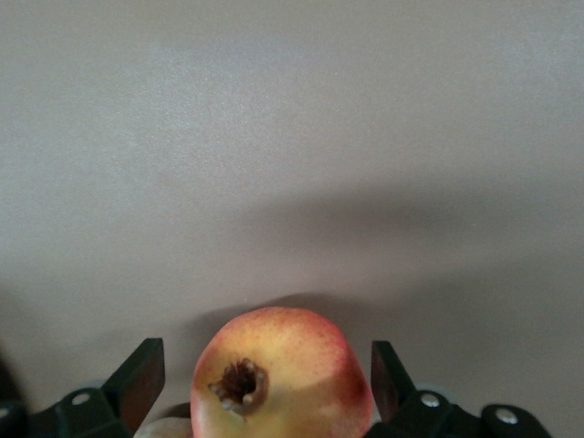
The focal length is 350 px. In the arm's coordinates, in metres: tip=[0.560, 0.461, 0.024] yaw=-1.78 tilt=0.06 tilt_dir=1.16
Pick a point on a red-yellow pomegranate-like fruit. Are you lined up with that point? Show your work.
Red-yellow pomegranate-like fruit: at (278, 380)
Where the gripper would land: (271, 348)
Error right in the picture ~ 0.006 m
Error up in the picture ~ 0.004 m
Picture right, in the arm's axes = (cos(yaw), sin(yaw)) = (cos(-1.78), sin(-1.78)) = (-0.208, -0.978)
Picture up, in the arm's axes = (-sin(yaw), cos(yaw)) = (0.978, -0.208)
Move = error right * picture right + error up * picture up = 0.006 * (-0.208, -0.978) + 0.004 * (0.978, -0.208) = (0.003, -0.007) m
Target = tip + move = (0.560, 0.461) + (0.003, -0.007) = (0.563, 0.454) m
Distance to move = sqrt(0.003**2 + (-0.007)**2) = 0.008 m
Lined up (within 0.02 m)? 0.008 < 0.02, so yes
